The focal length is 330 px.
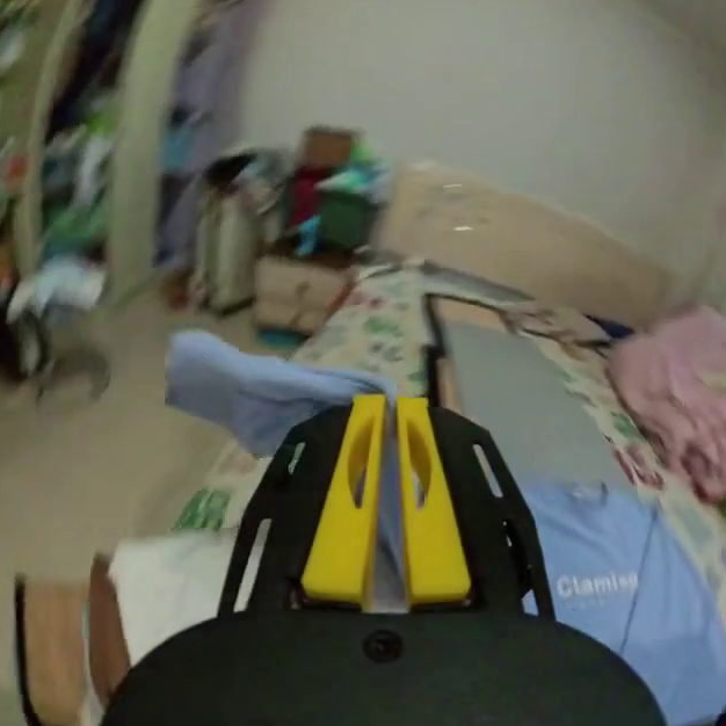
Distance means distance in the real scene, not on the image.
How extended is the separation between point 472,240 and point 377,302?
88.6 centimetres

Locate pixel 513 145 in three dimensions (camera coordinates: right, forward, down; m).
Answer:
(0.856, 1.568, -1.312)

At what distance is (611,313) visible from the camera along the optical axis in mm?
1819

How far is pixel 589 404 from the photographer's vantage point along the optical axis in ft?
3.10

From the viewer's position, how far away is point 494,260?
1.84 m

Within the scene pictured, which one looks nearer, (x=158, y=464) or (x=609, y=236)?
(x=158, y=464)

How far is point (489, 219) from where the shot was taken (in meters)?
1.74

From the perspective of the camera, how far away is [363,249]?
1.83 meters

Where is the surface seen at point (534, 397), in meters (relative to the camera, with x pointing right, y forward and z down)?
(0.528, 0.915, 0.100)

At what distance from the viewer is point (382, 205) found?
1.82 m

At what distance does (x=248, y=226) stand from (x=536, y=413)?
1747 mm

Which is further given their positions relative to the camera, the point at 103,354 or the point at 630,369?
the point at 103,354

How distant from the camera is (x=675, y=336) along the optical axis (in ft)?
3.13

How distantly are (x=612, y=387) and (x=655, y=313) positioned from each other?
1334mm

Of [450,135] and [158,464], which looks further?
[450,135]

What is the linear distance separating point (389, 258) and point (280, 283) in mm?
669

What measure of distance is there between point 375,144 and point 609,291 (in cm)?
176.5

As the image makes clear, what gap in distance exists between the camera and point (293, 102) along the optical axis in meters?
1.68

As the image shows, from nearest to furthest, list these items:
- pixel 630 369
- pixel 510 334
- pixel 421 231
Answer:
1. pixel 630 369
2. pixel 510 334
3. pixel 421 231

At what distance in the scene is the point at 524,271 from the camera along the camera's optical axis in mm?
1836

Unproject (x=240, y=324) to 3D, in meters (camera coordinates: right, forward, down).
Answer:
(-0.772, 1.983, -0.251)

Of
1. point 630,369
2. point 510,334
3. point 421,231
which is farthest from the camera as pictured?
point 421,231

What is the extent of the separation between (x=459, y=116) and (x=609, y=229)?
117.4 centimetres
